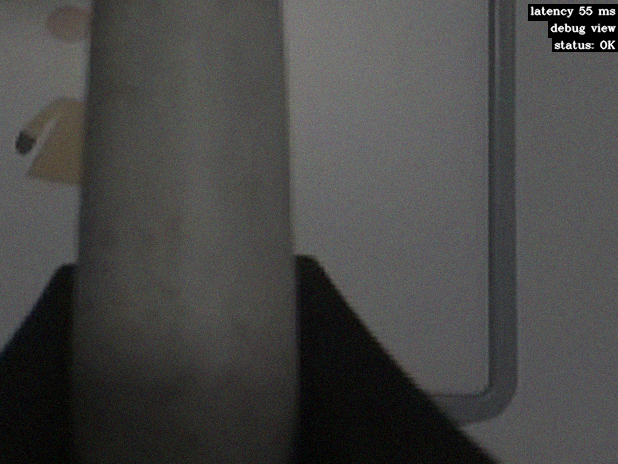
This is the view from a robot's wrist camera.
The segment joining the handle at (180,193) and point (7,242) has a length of 8 inches.
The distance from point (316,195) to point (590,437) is 4 inches.
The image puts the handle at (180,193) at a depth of 4 inches.
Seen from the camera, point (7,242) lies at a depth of 11 inches.
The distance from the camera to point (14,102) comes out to 11 inches.
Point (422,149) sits 12 inches from the camera.
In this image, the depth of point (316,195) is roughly 12 inches.
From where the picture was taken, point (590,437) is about 13 inches away.
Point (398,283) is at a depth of 12 inches.
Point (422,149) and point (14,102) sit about 5 inches from each other.
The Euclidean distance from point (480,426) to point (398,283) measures 2 inches.
